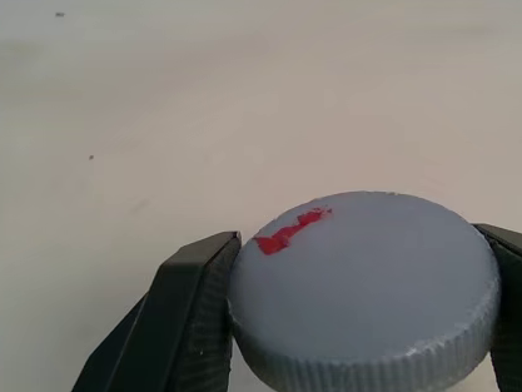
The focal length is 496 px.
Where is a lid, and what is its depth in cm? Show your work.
Pixel: (363, 295)
Edge pixels: (228, 300), (500, 300)
Size in pixels = 500 - 228 = 272 px
Physical size ≈ 4.4 cm
Depth = focal length · physical size / size in pixels = 496 · 4.4 / 272 = 8.0 cm
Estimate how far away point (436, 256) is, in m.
0.083
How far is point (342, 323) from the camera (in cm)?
7.3
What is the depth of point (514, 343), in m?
0.078
